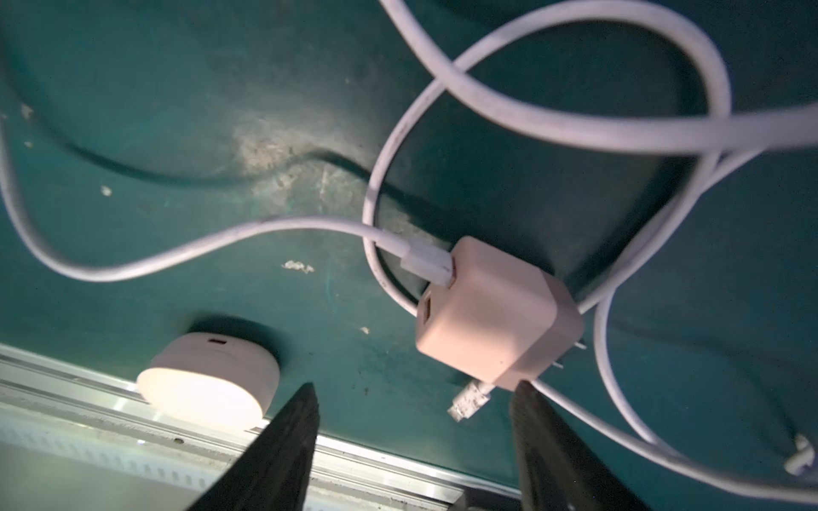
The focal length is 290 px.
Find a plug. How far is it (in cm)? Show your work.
Location: (501, 322)
Edge pixels: (472, 376), (527, 263)
Span in pixels = √((527 − 472)² + (376 − 263)²) = 126 px
True span ≈ 4.2 cm
Distance = focal length × true span / span in pixels = 290 × 4.2 / 126 = 9.7 cm
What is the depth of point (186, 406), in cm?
14.3
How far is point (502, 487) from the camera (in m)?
0.197
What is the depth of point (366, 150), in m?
0.099
